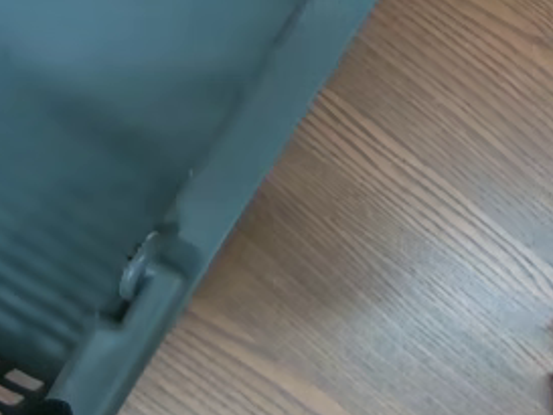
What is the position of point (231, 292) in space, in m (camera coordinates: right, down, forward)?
(-0.027, 0.056, 0.449)

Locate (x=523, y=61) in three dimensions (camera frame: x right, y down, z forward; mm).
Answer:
(171, -102, 435)

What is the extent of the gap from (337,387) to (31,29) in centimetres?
29.9

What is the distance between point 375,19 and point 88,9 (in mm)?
183

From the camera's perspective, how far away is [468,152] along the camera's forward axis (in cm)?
43.6

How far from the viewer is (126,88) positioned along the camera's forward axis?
437mm

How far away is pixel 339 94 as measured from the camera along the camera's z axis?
1.468 feet

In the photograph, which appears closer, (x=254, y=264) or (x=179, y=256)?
(x=179, y=256)

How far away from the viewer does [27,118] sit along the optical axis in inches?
17.38

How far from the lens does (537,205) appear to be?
16.89 inches

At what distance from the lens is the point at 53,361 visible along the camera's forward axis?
16.85 inches

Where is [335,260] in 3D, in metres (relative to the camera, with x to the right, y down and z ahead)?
(0.040, 0.035, 0.443)

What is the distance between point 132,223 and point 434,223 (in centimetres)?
19.3

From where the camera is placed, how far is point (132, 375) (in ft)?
0.574

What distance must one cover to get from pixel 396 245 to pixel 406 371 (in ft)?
0.278

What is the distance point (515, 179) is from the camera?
43.2cm

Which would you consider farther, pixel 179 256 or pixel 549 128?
pixel 549 128

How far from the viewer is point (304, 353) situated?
1.450 ft

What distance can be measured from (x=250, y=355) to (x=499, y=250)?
0.595 feet

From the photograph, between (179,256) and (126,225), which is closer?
(179,256)

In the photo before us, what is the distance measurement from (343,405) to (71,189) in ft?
0.724
